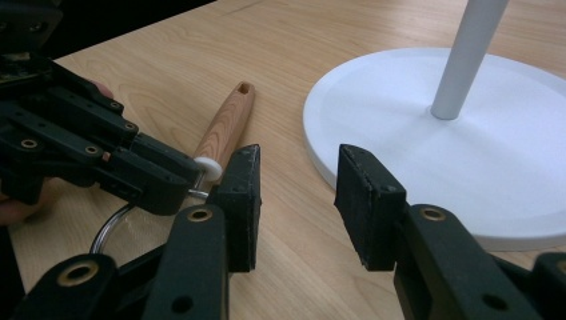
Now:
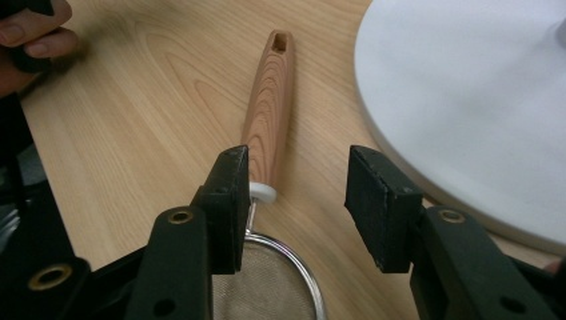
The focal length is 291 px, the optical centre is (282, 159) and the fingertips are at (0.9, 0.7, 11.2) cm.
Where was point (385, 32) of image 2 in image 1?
[324, 99]
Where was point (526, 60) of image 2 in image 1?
[414, 124]
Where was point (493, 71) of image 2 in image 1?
[395, 128]
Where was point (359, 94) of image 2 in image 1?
[305, 135]
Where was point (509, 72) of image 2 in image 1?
[405, 130]
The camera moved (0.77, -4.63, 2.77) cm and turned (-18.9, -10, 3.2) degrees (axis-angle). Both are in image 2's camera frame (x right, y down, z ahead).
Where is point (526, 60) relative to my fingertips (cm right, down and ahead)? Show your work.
Same point in image 1: (414, 124)
Lens distortion: small
Without the rotation = (414, 124) rotated by (18.9, 10, -3.2) degrees = (496, -3)
Parallax in y = -3 - 60 = -63 px
Pixels from centre = -3 - 159 = -162 px
Depth = (focal length × move down - pixels from centre × move ahead) / parallax = (291 × (-4.63) - (-162) × 2.77) / (-63) = (-1347.33 - (-448.74)) / (-63) = -898.59 / (-63) = 14.3 cm
Right of the camera = (x - centre x) × depth / focal length = (526 - 282) × 14.3 / 291 = 12.0 cm
Down from the camera = (y - centre y) × depth / focal length = (60 - 159) × 14.3 / 291 = -4.9 cm
From the fingertips = (right, down, depth) - fingertips = (12.0, -4.9, 14.3) - (0.9, 0.7, 11.2) = (11.1, -5.6, 3.1) cm
Would the fingertips close on that exact spot? no
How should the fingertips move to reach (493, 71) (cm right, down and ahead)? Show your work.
Same point in image 1: (395, 128)
Lens distortion: small
Without the rotation = (395, 128) rotated by (18.9, 10, -3.2) degrees = (470, 5)
Parallax in y = 5 - 71 = -66 px
Pixels from centre = 5 - 159 = -154 px
Depth = (focal length × move down - pixels from centre × move ahead) / parallax = (291 × (-4.63) - (-154) × 2.77) / (-66) = (-1347.33 - (-426.58)) / (-66) = -920.75 / (-66) = 14.0 cm
Right of the camera ≈ 10.3 cm
Down from the camera ≈ -4.3 cm
From the fingertips = (right, down, depth) - fingertips = (10.3, -4.3, 14.0) - (0.9, 0.7, 11.2) = (9.4, -5.0, 2.8) cm
Would the fingertips close on that exact spot? no
